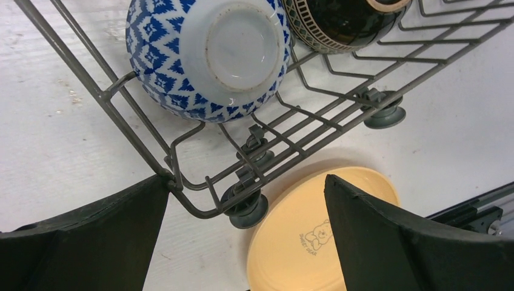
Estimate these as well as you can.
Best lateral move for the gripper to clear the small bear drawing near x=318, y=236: left.
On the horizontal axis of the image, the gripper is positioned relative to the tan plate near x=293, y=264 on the left.
